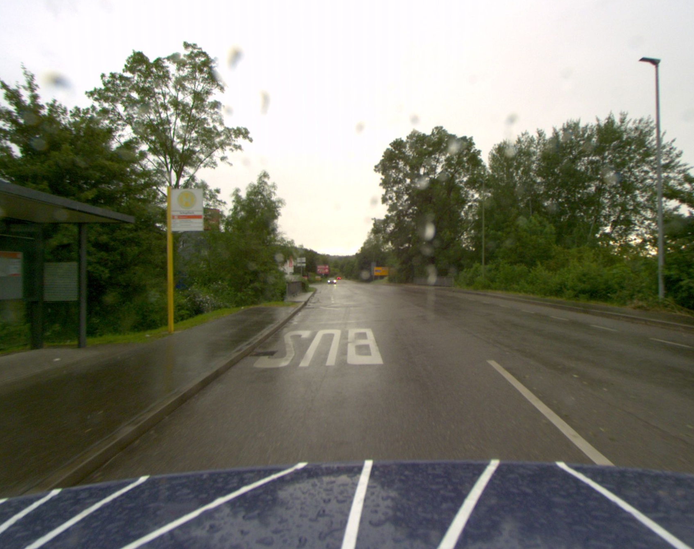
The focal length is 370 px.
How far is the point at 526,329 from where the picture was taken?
9995mm

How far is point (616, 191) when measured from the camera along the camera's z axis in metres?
33.0

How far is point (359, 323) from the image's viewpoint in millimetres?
12246

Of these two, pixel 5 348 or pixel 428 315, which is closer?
pixel 5 348

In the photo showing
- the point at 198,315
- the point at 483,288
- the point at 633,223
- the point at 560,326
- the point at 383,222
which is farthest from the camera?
the point at 383,222

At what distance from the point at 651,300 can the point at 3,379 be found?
1622cm

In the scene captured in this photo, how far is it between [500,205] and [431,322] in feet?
122

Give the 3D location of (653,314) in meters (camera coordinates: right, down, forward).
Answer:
(9.62, 1.25, 11.10)

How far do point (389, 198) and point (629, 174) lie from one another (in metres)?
25.0

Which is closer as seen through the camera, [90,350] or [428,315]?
[90,350]

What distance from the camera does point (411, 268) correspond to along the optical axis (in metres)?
59.5

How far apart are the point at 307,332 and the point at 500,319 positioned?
20.7 ft

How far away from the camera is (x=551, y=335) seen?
30.1 feet

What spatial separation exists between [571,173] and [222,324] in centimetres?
3267

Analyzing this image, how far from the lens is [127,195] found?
1165 centimetres

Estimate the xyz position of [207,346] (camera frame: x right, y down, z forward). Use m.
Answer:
(-2.89, 1.52, 8.11)

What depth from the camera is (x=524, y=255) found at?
84.8 ft

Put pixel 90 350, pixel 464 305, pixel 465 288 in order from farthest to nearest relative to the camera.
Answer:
1. pixel 465 288
2. pixel 464 305
3. pixel 90 350

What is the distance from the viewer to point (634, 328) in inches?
390

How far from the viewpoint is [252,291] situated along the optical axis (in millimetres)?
17996

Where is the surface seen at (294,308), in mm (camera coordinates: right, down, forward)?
(-2225, 1511, 16615)

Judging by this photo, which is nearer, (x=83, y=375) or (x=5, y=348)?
(x=83, y=375)

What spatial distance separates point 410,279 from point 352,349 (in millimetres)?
48745
